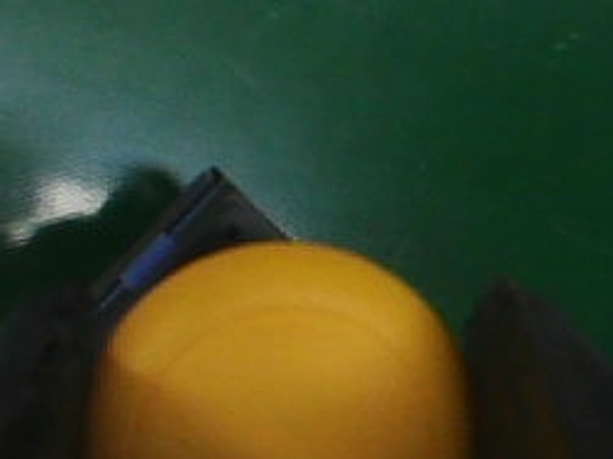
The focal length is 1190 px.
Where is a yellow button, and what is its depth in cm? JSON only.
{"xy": [282, 399], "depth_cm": 11.2}
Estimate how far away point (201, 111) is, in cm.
21.3
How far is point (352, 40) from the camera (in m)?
0.220
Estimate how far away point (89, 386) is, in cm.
11.9
